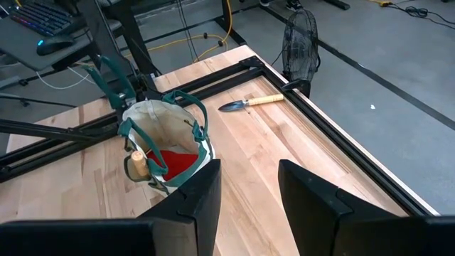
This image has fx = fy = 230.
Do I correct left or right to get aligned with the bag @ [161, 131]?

Left.

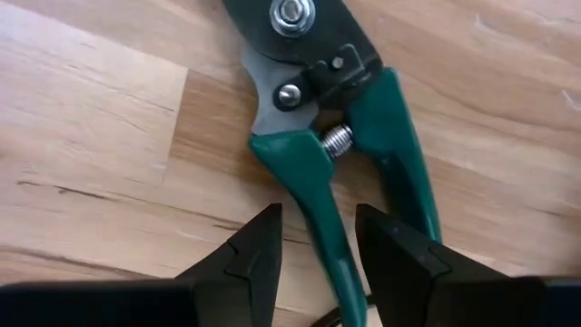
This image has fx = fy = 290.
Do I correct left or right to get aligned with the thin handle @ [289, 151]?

Left.

